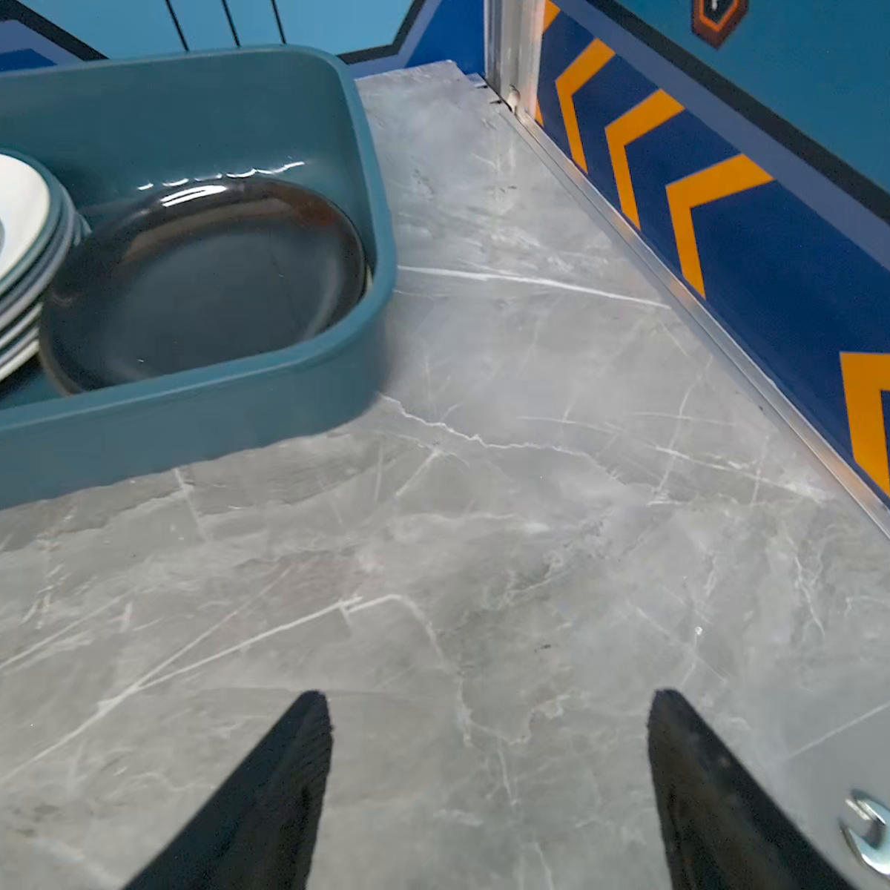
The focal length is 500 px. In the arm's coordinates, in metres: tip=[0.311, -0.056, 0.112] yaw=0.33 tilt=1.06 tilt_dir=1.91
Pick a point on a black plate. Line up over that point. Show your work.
Black plate: pixel (201, 277)
Where the gripper would land: (485, 750)
Gap right in the picture: about -0.148 m
Gap up in the picture: about 0.200 m
Picture right, in the arm's axes = (cos(yaw), sin(yaw)) = (cos(0.33), sin(0.33)) = (0.946, 0.324)
Picture up, in the arm's axes = (-sin(yaw), cos(yaw)) = (-0.324, 0.946)
Move = gap right * picture right + gap up * picture up = -0.148 * (0.946, 0.324) + 0.200 * (-0.324, 0.946) = (-0.205, 0.141) m
Goal = tip + move = (0.311, -0.056) + (-0.205, 0.141) = (0.106, 0.085) m
Distance to move = sqrt((-0.205)^2 + 0.141^2) = 0.249 m
Lined up before the move (within 0.02 m)? 0.249 >= 0.02, so no
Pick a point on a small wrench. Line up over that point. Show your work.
Small wrench: pixel (879, 848)
Where the gripper would land: (485, 750)
Gap right in the picture: about 0.130 m
Gap up in the picture: about -0.027 m
Picture right, in the arm's axes = (cos(yaw), sin(yaw)) = (cos(0.33), sin(0.33)) = (0.946, 0.324)
Picture up, in the arm's axes = (-sin(yaw), cos(yaw)) = (-0.324, 0.946)
Move = gap right * picture right + gap up * picture up = 0.130 * (0.946, 0.324) + (-0.027) * (-0.324, 0.946) = (0.132, 0.017) m
Goal = tip + move = (0.311, -0.056) + (0.132, 0.017) = (0.443, -0.039) m
Distance to move = sqrt(0.132^2 + 0.017^2) = 0.133 m
Lined up before the move (within 0.02 m)? 0.133 >= 0.02, so no
